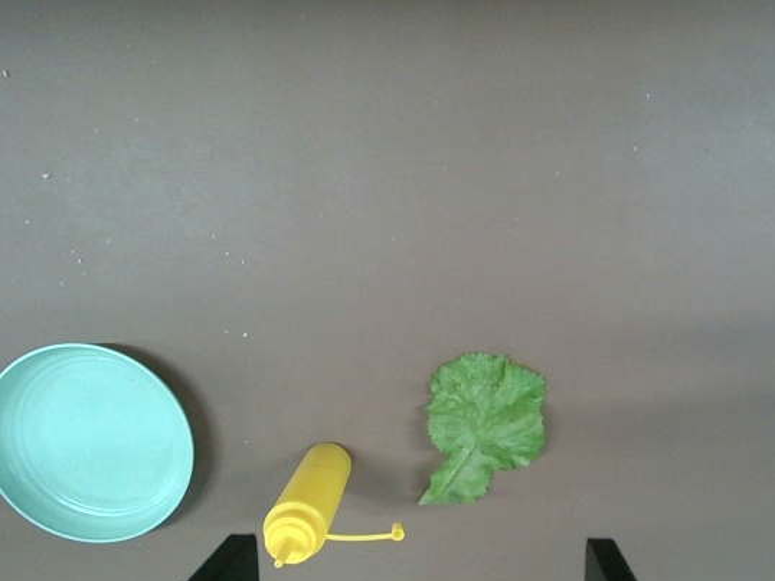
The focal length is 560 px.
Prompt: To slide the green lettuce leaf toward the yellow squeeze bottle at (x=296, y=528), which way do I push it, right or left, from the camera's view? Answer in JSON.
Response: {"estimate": "left"}

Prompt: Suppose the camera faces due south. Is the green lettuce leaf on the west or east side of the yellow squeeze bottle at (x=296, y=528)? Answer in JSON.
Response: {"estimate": "west"}

